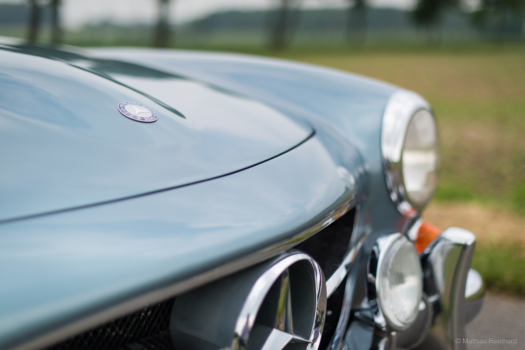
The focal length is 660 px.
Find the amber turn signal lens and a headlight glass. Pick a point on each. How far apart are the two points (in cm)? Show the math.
Amber turn signal lens: pixel (426, 236), depth ≈ 121.8 cm
Headlight glass: pixel (420, 158), depth ≈ 113.7 cm
Offset in the image plane ≈ 14.5 cm
Depth offset = 121.8 - 113.7 = 8.1 cm
Total distance = sqrt(offset in the image plane^2 + depth offset^2) = sqrt(14.5^2 + 8.1^2) = 16.6 cm
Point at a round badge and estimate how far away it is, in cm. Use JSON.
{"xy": [137, 111], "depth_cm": 90.8}
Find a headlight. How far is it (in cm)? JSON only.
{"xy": [409, 151], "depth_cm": 112.1}
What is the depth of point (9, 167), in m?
0.771
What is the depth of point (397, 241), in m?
1.027
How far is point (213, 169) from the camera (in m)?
0.851
